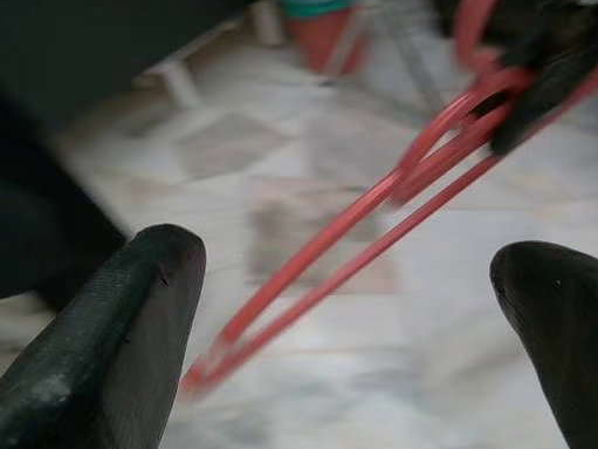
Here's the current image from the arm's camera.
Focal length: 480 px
At what distance from the camera does the spot at pixel (400, 392) appear?
[1] 832 mm
[2] 470 mm
[1]
What margin of depth does the spot at pixel (489, 135) have over the spot at pixel (597, 5)?
[1] 199 mm
[2] 99 mm
[3] 49 mm
[3]
distance from camera to the spot at pixel (472, 108)?
[1] 482 mm
[2] 242 mm
[2]
I'd like to know which is nearer the camera: the spot at pixel (446, 378) or the spot at pixel (31, 9).
[1] the spot at pixel (31, 9)
[2] the spot at pixel (446, 378)
[2]
What depth would a depth sensor at the camera report for the spot at pixel (511, 436)?
[1] 769 mm
[2] 380 mm
[1]
